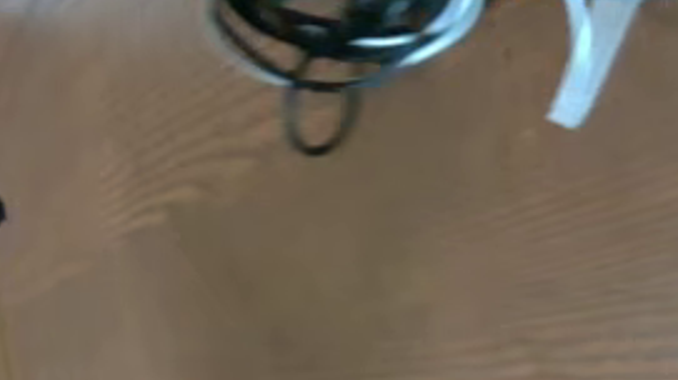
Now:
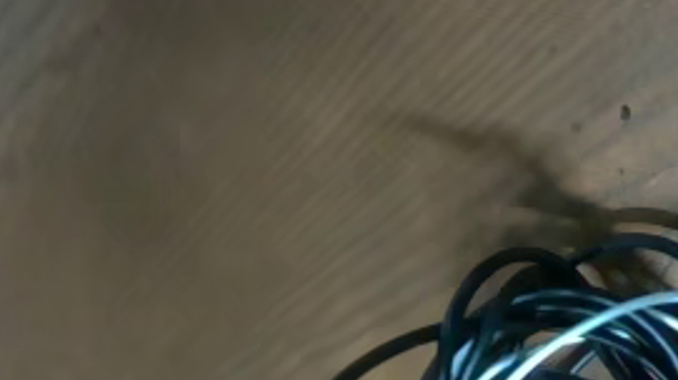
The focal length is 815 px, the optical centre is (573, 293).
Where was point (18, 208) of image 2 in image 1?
[333, 133]
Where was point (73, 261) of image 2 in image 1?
[359, 197]
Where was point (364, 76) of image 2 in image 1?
out of view
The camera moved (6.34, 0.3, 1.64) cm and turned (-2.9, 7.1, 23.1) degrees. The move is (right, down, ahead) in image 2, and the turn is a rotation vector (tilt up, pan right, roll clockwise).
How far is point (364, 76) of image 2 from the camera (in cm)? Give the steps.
Same point in image 1: out of view, so can't triangulate
Estimated depth ~ 26.4 cm
